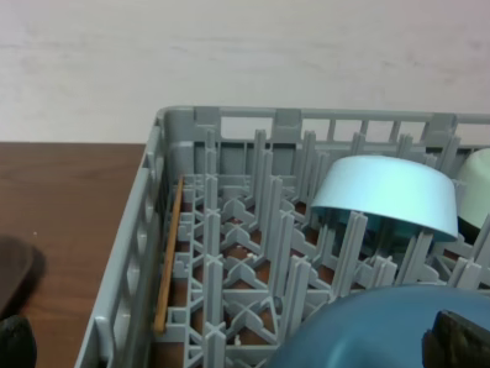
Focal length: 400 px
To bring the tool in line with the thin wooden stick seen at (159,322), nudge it left.
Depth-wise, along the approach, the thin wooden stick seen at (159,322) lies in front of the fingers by 0.153 m.
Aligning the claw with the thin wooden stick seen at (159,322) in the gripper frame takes 0.047 m to the left and 0.127 m down.
